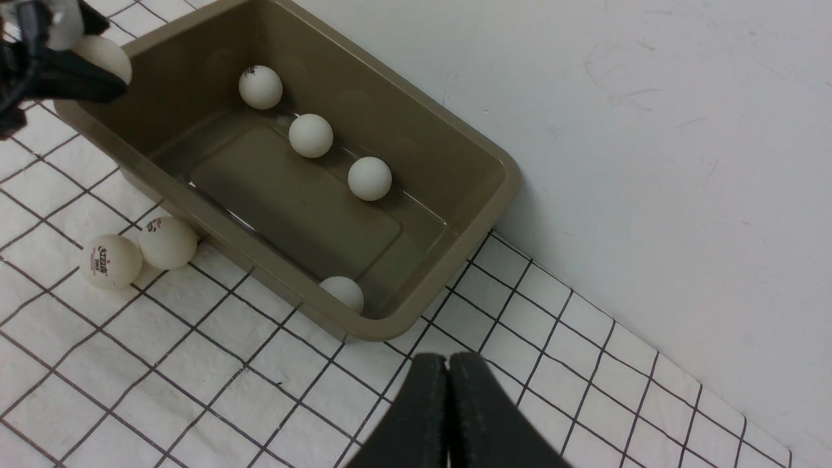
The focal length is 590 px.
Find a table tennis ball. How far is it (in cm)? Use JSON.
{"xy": [111, 255], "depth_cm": 41.0}
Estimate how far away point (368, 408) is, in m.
0.443
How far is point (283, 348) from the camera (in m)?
0.449
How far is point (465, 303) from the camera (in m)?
0.523
